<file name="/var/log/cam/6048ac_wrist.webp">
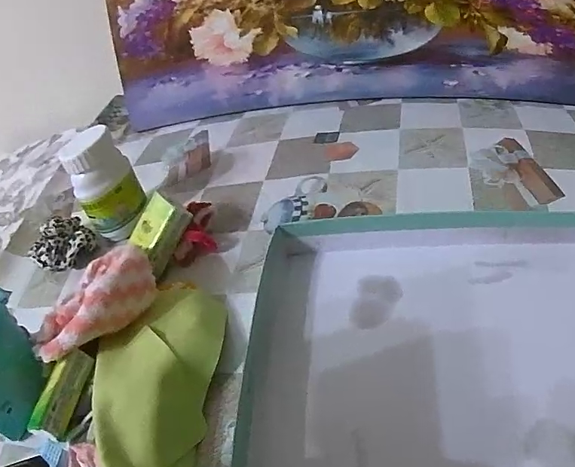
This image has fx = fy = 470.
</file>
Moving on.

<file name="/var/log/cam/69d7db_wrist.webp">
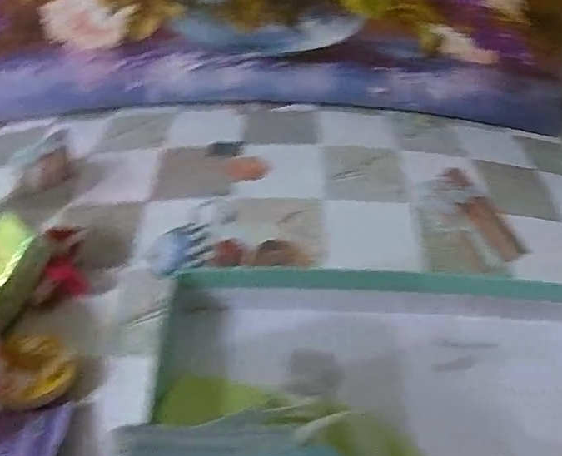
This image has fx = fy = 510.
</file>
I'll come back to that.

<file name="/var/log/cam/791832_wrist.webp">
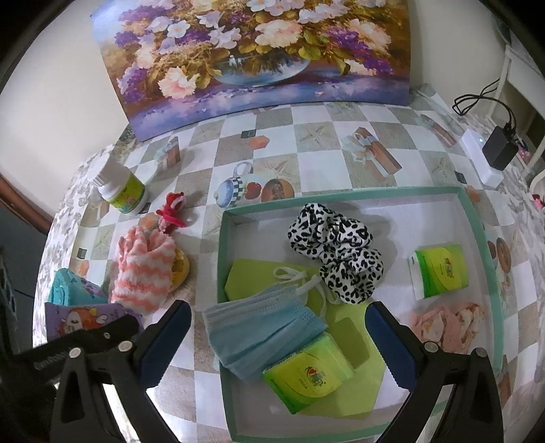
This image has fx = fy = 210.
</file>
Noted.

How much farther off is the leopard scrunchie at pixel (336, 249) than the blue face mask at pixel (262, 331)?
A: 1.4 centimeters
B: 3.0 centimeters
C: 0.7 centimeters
B
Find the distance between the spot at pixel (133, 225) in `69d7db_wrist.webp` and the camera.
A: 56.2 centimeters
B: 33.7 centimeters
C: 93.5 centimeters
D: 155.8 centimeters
B
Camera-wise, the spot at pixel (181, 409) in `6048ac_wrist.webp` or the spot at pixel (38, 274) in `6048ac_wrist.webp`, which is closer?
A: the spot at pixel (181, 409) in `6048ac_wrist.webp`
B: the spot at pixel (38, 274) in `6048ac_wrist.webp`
A
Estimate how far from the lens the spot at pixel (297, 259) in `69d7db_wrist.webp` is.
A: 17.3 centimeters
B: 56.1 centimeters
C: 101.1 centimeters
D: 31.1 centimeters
D
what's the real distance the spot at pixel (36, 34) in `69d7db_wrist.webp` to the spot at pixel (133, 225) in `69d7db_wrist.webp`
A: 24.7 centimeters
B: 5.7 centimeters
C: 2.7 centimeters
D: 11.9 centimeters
A
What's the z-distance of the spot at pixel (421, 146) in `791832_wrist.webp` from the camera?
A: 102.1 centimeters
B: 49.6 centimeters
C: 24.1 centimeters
C
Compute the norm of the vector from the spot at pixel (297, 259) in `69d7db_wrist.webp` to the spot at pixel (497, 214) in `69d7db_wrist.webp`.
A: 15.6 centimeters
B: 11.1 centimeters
A
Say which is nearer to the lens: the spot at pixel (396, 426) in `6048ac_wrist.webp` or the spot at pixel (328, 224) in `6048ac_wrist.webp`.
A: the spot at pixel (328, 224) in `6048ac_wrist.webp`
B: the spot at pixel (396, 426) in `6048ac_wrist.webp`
B
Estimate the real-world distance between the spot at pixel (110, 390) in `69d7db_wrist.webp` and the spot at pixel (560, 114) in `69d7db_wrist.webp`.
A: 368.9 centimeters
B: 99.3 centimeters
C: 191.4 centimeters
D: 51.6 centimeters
D
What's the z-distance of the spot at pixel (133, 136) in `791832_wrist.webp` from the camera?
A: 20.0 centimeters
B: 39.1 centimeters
B
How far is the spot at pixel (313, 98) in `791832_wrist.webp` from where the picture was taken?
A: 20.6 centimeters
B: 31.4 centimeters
B
